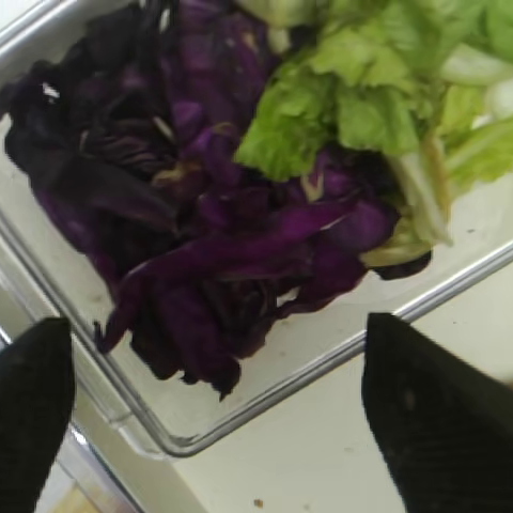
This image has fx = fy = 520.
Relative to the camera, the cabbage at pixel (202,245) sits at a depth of 166 mm.
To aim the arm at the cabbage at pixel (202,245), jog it 4 mm to the left and 6 mm up.
